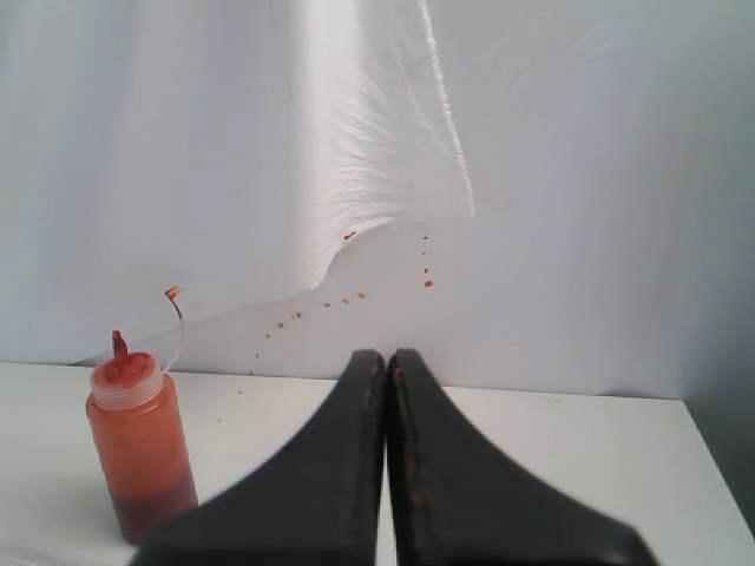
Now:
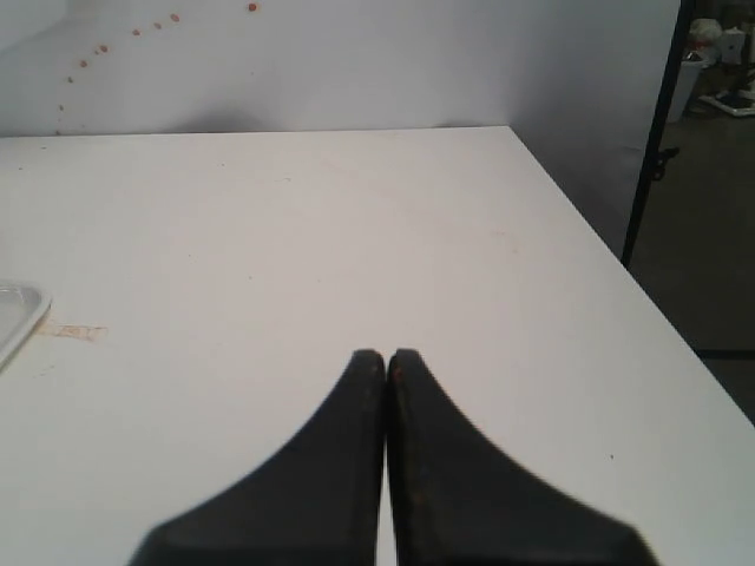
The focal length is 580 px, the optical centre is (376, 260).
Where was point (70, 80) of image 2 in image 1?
[268, 336]
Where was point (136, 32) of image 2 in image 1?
[327, 304]
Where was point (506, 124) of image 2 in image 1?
[680, 399]
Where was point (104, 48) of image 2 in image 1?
[299, 315]
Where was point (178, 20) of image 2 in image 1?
[364, 297]
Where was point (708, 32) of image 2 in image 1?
out of view
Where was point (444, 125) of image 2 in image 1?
[611, 392]
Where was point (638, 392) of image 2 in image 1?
out of view
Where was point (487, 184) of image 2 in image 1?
[661, 497]
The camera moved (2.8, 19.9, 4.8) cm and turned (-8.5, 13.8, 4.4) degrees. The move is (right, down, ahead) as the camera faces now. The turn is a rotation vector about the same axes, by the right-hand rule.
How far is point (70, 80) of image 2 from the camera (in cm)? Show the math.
Same point in image 1: (268, 336)
Lens distortion: small
With the camera's turn undone = (268, 336) rotated by (8.5, -13.8, -4.4) degrees = (119, 266)
Shift in y = 266 − 80 = 186 px
Pixels from centre = 266 − 260 = 6 px
Depth = (focal length × move down − pixels from centre × move ahead) ÷ shift = (580 × 19.9 − 6 × 4.8) ÷ 186 = (11542 − 28.8) ÷ 186 = 11513.2 ÷ 186 = 61.9 cm
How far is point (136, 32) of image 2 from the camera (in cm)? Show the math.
Same point in image 1: (327, 304)
Lens distortion: small
With the camera's turn undone = (327, 304) rotated by (8.5, -13.8, -4.4) degrees = (181, 227)
Shift in y = 227 − 32 = 195 px
Pixels from centre = 227 − 260 = -33 px
Depth = (focal length × move down − pixels from centre × move ahead) ÷ shift = (580 × 19.9 − (-33) × 4.8) ÷ 195 = (11542 − (-158.4)) ÷ 195 = 11700.4 ÷ 195 = 60.0 cm
